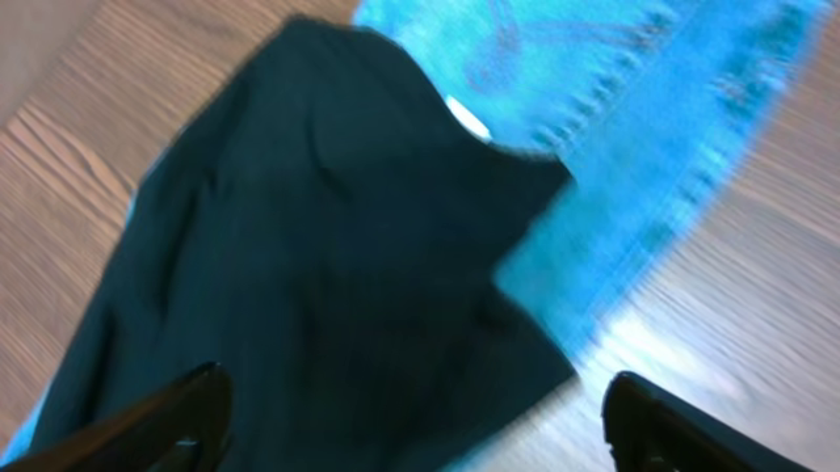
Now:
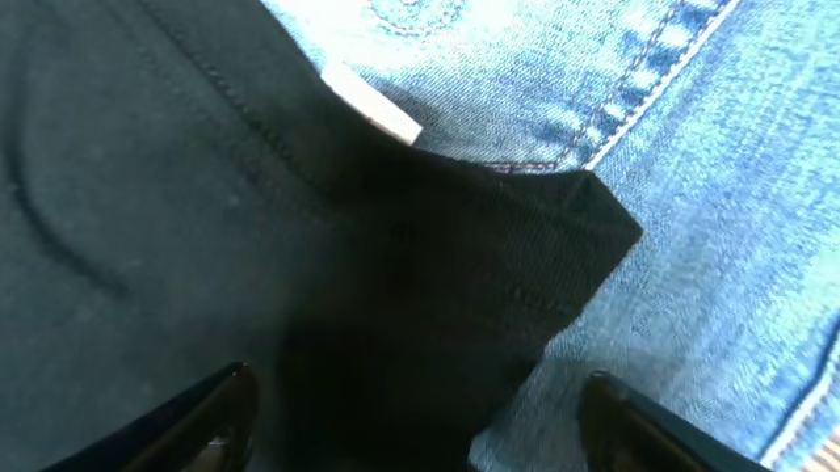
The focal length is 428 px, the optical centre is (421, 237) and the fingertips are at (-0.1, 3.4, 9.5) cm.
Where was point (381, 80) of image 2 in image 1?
[472, 109]
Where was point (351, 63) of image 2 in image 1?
[459, 100]
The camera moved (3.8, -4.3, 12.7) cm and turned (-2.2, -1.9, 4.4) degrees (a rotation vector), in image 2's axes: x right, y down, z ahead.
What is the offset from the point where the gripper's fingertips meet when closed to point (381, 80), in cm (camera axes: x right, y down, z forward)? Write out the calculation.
Match in image 1: (472, 109)
Lens distortion: small
With the camera's turn undone = (472, 109) rotated by (2.2, 1.9, -4.4) degrees = (476, 86)
Disparity in x = 476 − 381 = 95 px
Pixels from centre = 476 − 421 = 55 px
Depth = (focal length × move right − pixels from centre × move ahead) / disparity = (428 × 3.8 − 55 × 12.7) / 95 = (1626.4 − 698.5) / 95 = 927.9 / 95 = 9.8 cm
Right of the camera = (x − centre x) × depth / focal length = (381 − 421) × 9.8 / 428 = -0.9 cm
Down from the camera = (y − centre y) × depth / focal length = (80 − 237) × 9.8 / 428 = -3.6 cm
From the fingertips = (right, down, depth) − fingertips = (-0.9, -3.6, 9.8) − (-0.1, 3.4, 9.5) = (-0.8, -7.0, 0.3) cm
Between the fingers? no
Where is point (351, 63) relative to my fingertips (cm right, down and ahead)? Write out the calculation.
Match in image 1: (459, 100)
Lens distortion: small
With the camera's turn undone = (459, 100) rotated by (2.2, 1.9, -4.4) degrees = (462, 78)
Disparity in x = 462 − 351 = 111 px
Pixels from centre = 462 − 421 = 41 px
Depth = (focal length × move right − pixels from centre × move ahead) / disparity = (428 × 3.8 − 41 × 12.7) / 111 = (1626.4 − 520.7) / 111 = 1105.7 / 111 = 10.0 cm
Right of the camera = (x − centre x) × depth / focal length = (351 − 421) × 10.0 / 428 = -1.6 cm
Down from the camera = (y − centre y) × depth / focal length = (63 − 237) × 10.0 / 428 = -4.1 cm
From the fingertips = (right, down, depth) − fingertips = (-1.6, -4.1, 10.0) − (-0.1, 3.4, 9.5) = (-1.5, -7.5, 0.5) cm
Between the fingers? no
